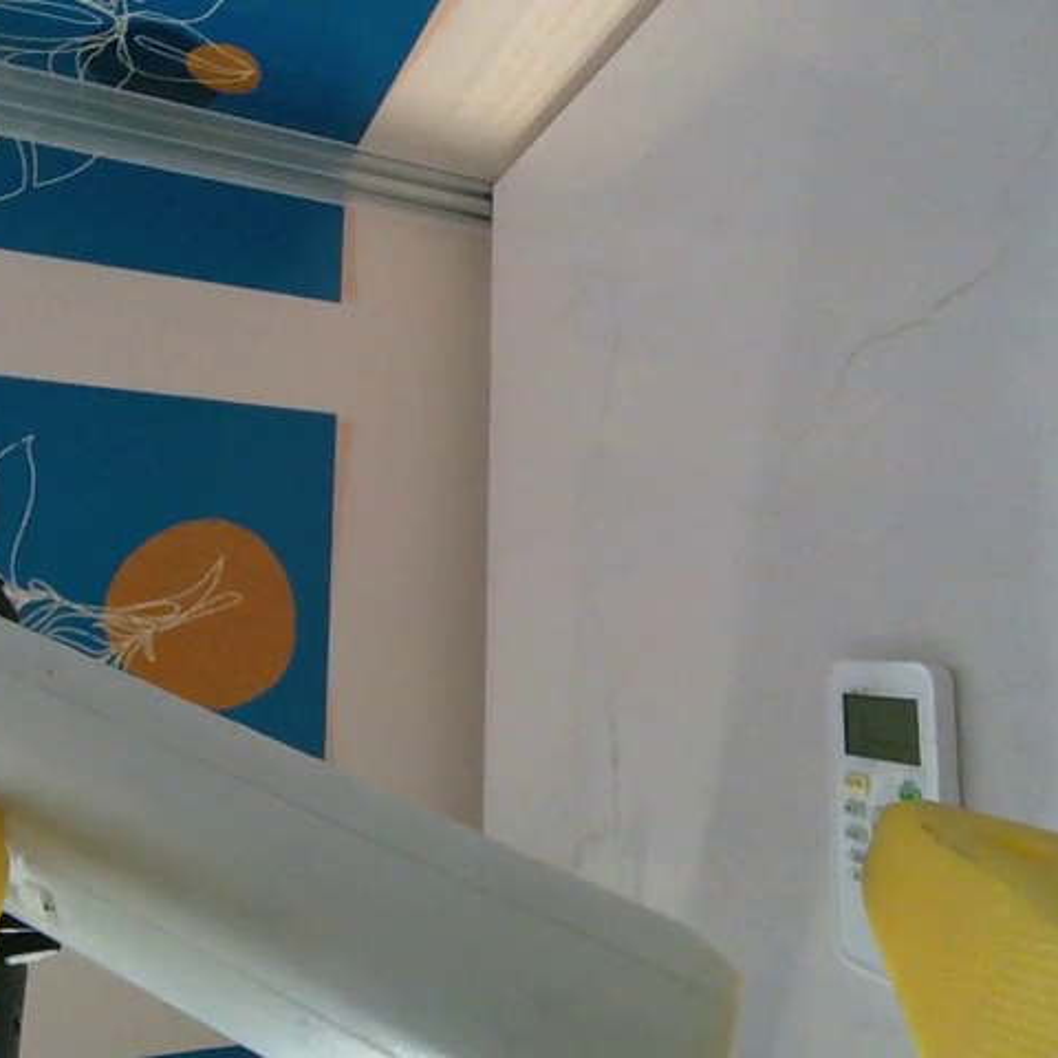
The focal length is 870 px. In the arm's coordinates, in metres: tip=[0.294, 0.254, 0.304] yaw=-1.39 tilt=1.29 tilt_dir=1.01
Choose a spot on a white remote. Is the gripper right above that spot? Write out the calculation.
White remote: pixel (891, 706)
Spot straight below the gripper: (435, 838)
Offset right in the image ≈ -0.178 m (measured parallel to the ground, though from here the point appears right of the landing spot)
Offset up in the image ≈ 0.025 m
Image right, in the arm's axes = (cos(yaw), sin(yaw)) = (cos(-1.39), sin(-1.39)) = (0.180, -0.984)
Image up, in the arm's axes = (-sin(yaw), cos(yaw)) = (0.984, 0.180)
Move = offset right × image right + offset up × image up = -0.178 × (0.180, -0.984) + 0.025 × (0.984, 0.180) = (-0.007, 0.180) m
New position = tip + move = (0.294, 0.254) + (-0.007, 0.180) = (0.287, 0.434) m
Length of the move = √((-0.007)² + 0.180²) = 0.180 m
Lined up (within 0.02 m)? 0.180 ≥ 0.02, so no
